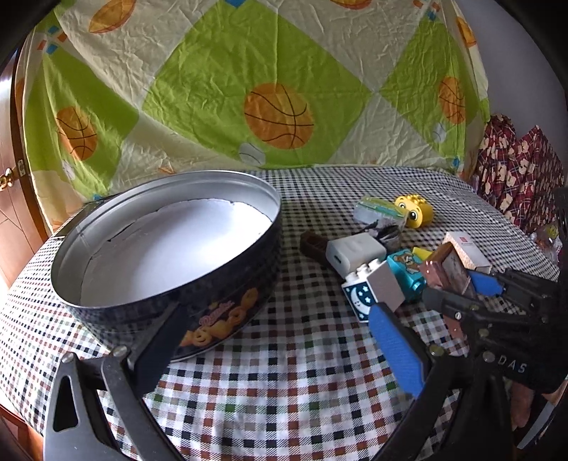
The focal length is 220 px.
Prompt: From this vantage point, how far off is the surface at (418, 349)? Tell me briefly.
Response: Depth: 65 mm.

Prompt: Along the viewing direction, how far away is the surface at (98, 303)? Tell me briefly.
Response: About 169 mm from the camera.

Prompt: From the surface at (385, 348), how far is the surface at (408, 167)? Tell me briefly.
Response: Roughly 598 mm.

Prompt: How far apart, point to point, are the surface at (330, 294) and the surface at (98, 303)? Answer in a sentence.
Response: The distance is about 245 mm.

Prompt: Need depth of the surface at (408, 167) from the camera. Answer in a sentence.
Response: That's 514 mm.

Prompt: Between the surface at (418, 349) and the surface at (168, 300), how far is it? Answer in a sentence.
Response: It's about 127 mm.

